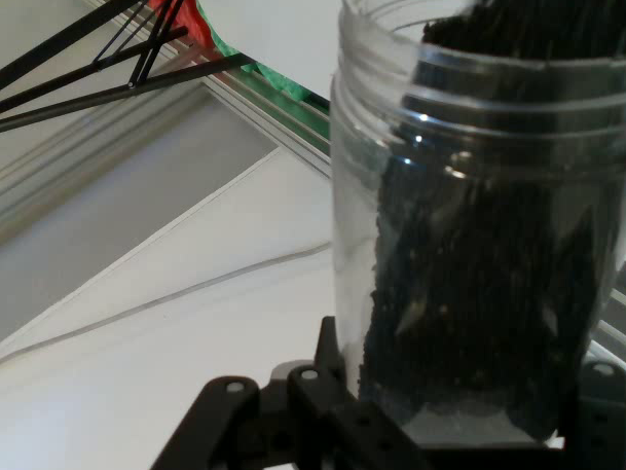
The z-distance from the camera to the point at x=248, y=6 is 0.64 metres.
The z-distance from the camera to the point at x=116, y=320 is 0.81 metres.
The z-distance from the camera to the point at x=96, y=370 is 0.76 metres.
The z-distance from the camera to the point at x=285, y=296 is 0.74 metres.
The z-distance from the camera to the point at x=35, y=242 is 1.00 metres.
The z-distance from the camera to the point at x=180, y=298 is 0.80 metres.
